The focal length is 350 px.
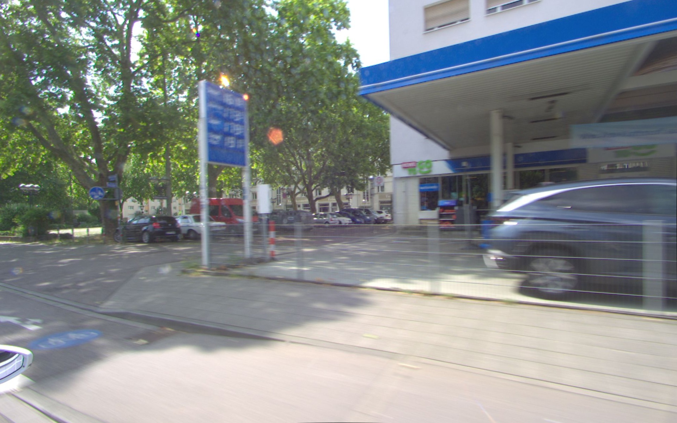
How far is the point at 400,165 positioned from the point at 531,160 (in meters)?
6.65

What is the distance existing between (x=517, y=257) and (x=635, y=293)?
6.26 feet

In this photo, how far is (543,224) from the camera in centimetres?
497

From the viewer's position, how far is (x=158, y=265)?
31.9ft

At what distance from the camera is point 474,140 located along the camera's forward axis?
16.0 m

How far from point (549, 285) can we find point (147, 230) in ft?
58.9

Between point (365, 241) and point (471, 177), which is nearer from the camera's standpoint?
point (365, 241)

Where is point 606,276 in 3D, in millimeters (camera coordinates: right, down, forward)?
(3464, 730, 4488)

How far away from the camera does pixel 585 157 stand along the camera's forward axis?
51.8 feet

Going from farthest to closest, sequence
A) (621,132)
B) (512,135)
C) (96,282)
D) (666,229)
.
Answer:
(512,135) > (621,132) > (96,282) > (666,229)

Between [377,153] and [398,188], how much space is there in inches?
911

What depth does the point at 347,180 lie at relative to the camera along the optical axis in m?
37.0

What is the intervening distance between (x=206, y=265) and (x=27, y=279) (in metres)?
4.78

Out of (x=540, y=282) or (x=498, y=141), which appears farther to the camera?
(x=498, y=141)

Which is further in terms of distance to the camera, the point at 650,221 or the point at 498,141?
the point at 498,141

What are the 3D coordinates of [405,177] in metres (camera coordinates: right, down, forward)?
(3.86, -2.27, 20.19)

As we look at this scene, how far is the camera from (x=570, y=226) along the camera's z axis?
477cm

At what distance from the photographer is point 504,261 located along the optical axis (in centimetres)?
515

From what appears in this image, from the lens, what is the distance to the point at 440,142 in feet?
52.4

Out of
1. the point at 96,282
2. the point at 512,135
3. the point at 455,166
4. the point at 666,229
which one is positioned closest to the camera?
the point at 666,229

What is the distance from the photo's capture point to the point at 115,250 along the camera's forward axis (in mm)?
14752

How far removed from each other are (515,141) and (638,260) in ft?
43.9

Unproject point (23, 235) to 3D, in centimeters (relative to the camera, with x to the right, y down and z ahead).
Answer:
(-1930, 102, 2121)
